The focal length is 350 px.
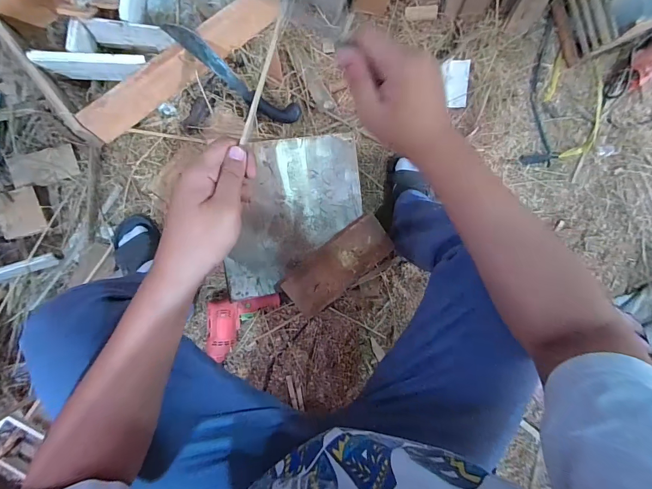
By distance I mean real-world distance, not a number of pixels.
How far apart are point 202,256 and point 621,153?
1161 mm

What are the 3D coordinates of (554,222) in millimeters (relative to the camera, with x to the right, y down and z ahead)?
(633, -61, 966)

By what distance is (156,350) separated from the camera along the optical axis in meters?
0.311

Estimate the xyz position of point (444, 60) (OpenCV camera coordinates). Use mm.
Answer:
(322, -501, 949)

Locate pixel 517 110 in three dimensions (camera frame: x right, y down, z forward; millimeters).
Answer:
(529, -369, 961)

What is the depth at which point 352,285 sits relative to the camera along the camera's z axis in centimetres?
74.9

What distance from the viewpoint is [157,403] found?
0.340 meters

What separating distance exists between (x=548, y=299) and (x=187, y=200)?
362mm

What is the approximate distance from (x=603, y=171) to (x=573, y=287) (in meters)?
0.839

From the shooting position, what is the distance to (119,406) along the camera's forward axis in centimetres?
31.0

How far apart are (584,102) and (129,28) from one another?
120.4 cm

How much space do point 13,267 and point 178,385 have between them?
668mm

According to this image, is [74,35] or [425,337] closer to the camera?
[425,337]

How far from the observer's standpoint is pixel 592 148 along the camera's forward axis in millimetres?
955

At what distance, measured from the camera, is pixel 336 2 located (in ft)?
2.986

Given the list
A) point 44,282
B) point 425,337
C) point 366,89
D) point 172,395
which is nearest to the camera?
point 366,89

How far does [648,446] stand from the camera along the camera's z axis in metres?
0.218

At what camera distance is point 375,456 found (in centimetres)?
31.4

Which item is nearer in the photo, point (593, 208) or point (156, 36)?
point (156, 36)

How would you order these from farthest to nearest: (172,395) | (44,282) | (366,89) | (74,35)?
(44,282)
(74,35)
(172,395)
(366,89)

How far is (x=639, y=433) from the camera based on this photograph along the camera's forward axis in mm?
227

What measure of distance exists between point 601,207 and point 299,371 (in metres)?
0.934

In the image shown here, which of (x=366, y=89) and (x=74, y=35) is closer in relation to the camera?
(x=366, y=89)
